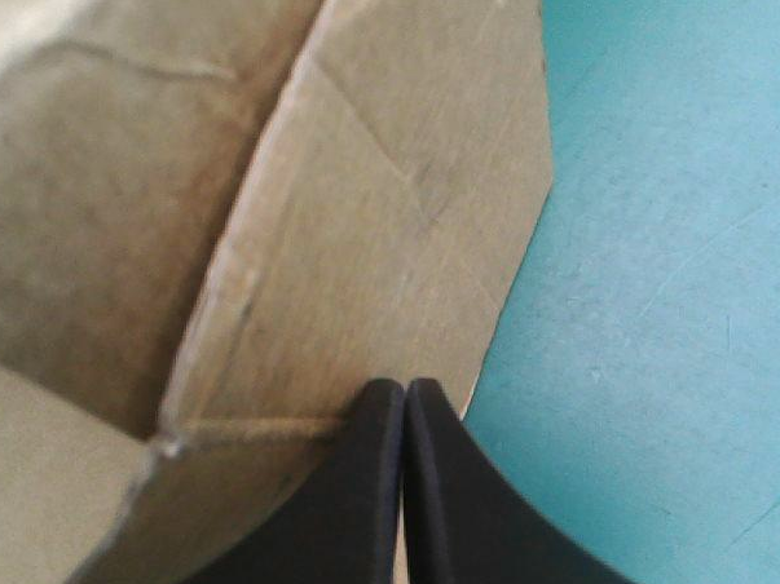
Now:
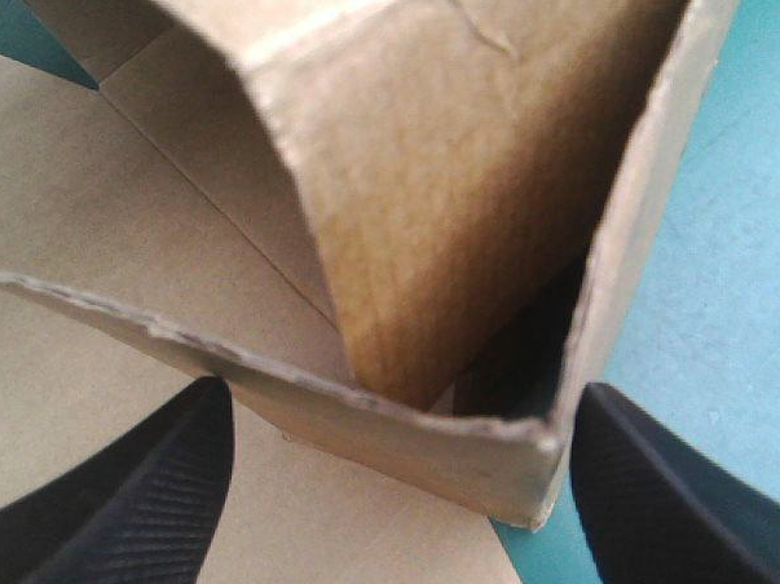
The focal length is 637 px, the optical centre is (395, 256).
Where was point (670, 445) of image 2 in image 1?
on the gripper
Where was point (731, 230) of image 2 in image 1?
[598, 182]
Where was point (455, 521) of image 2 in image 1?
hidden
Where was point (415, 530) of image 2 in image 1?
hidden
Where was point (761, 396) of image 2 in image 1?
[638, 347]
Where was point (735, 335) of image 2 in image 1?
[609, 290]
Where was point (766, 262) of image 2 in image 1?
[634, 211]
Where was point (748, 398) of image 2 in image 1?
[626, 352]
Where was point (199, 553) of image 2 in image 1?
on the gripper
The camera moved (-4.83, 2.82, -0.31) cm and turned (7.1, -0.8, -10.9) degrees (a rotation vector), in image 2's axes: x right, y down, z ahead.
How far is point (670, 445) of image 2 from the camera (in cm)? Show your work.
Same point in image 1: it moves with the camera, so can't triangulate
Depth ≈ 9.5 cm
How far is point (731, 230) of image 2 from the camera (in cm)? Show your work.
Same point in image 1: (598, 182)
Lens distortion: small
Corrected for the turn = (598, 182) rotated by (-7.1, 0.8, 10.9) degrees = (610, 301)
Shift in x = 610 - 731 = -121 px
Pixels from centre = 610 - 395 = 215 px
Depth = (focal length * move right - pixels from centre * move ahead) / shift = (637 * (-4.83) - 215 * (-0.31)) / (-121) = (-3076.71 - (-66.65)) / (-121) = -3010.06 / (-121) = 24.9 cm
